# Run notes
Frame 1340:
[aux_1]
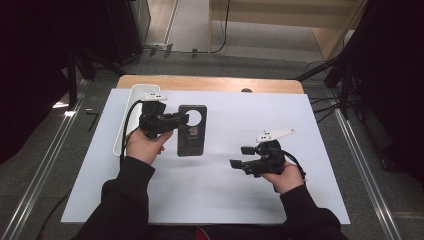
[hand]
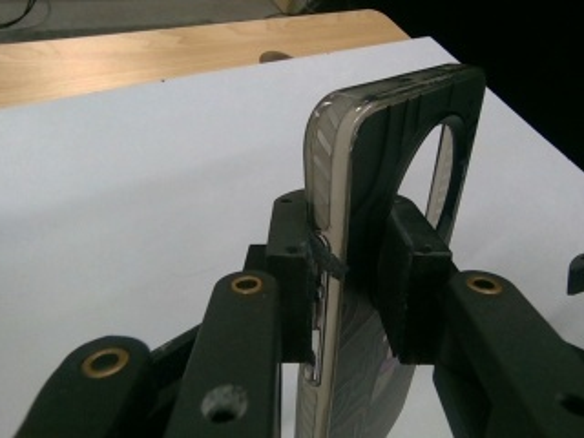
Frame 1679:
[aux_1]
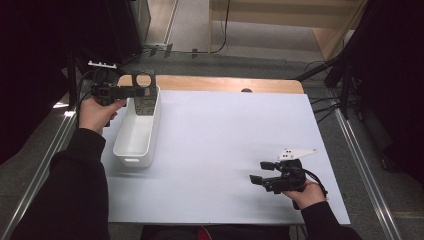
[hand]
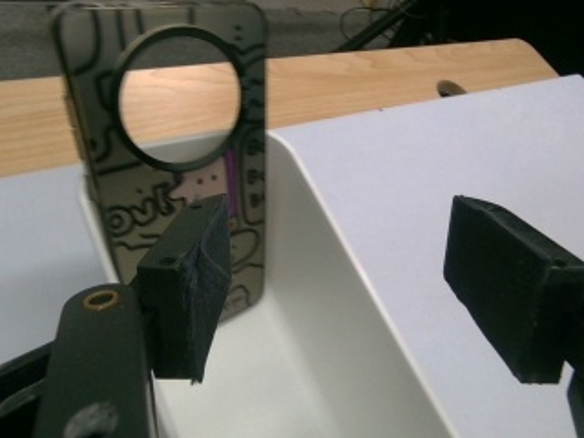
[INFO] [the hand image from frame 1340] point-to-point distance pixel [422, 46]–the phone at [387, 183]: 52 cm
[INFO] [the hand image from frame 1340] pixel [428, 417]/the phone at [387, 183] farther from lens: Pixel [428, 417]
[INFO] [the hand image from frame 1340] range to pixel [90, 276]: 24 cm
